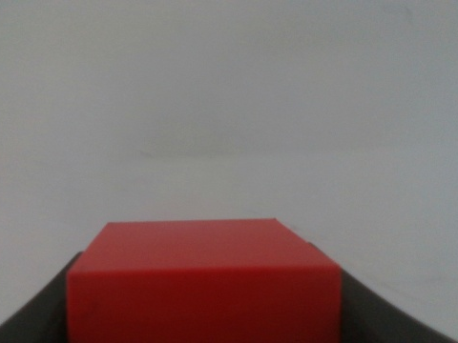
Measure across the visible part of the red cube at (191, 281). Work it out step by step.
True size: about 6.0 cm
Opposite edges: (67, 281), (341, 281)
Apparent size = 341 - 67 = 274 px
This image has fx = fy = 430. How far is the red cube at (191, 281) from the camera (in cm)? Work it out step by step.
Distance = focal length * true size / apparent size = 430 * 6.0 / 274 = 9.4 cm
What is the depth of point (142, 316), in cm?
9.0
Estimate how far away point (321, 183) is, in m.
0.208
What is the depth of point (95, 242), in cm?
13.9
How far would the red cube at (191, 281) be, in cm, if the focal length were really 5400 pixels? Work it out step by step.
Distance = focal length * true size / apparent size = 5400 * 6.0 / 274 = 118.2 cm
